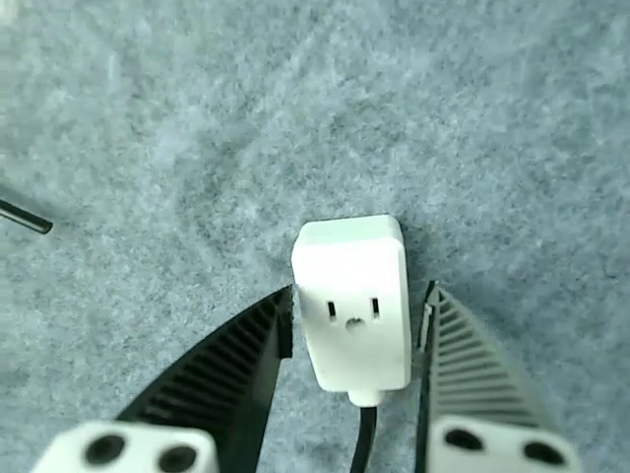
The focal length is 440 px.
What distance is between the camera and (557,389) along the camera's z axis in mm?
153

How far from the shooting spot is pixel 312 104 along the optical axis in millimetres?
124

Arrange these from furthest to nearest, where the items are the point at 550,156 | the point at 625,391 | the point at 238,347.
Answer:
the point at 625,391 > the point at 550,156 > the point at 238,347

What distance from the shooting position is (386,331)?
0.405ft

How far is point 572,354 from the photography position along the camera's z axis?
0.147 meters

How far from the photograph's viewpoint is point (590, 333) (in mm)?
144

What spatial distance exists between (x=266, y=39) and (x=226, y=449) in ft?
0.322

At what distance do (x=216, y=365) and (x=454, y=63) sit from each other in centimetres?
9.6

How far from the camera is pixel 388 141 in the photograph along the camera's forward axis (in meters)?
0.126

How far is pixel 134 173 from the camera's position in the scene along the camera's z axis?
13.3 cm

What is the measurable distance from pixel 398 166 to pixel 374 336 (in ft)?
0.161

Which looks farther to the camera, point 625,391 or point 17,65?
point 625,391

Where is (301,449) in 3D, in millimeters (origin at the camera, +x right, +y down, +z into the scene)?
(-5, 80, 168)

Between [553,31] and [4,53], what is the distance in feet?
0.483

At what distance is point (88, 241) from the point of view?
0.465 ft

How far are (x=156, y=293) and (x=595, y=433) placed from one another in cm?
16.1

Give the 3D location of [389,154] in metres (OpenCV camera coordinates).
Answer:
(0.021, -0.024, 0.127)

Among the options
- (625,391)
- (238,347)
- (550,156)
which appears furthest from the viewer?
(625,391)

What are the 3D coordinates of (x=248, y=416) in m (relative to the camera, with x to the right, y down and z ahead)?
(-0.014, 0.037, 0.092)

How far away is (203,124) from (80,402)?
0.115 m

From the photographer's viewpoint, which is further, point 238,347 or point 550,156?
point 550,156

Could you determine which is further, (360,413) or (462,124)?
(360,413)

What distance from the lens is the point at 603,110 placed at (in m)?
0.120
